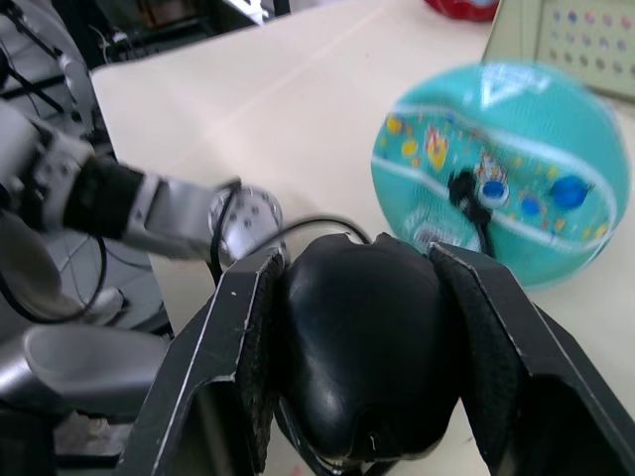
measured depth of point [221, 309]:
2.7in.
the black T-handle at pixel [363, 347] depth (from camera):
2.7in.
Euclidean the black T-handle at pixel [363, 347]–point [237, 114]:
20.4in.
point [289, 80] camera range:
23.0in.
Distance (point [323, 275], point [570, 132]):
8.8in.
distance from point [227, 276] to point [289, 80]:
22.1in.
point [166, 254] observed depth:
11.8in.
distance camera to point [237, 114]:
21.2in.
